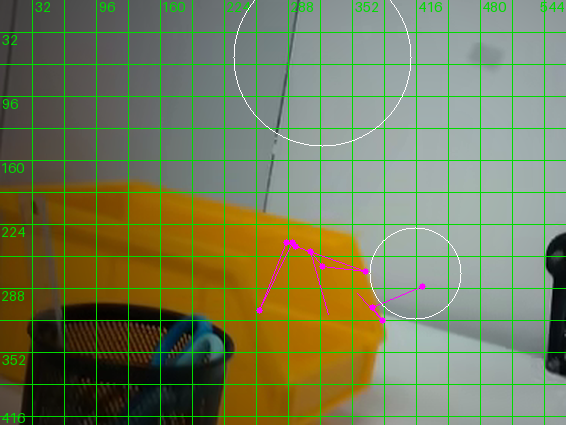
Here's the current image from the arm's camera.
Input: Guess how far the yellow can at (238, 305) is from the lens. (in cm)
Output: about 48.7 cm
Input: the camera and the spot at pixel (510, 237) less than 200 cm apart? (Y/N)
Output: Y
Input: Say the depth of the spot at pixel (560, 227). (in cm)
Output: about 84.3 cm
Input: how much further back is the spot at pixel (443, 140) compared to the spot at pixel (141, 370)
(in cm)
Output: about 54.1 cm
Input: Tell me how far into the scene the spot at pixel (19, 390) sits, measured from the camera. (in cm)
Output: about 57.2 cm
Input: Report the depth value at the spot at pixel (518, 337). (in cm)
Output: about 86.5 cm
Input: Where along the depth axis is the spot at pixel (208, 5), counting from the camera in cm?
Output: about 77.0 cm
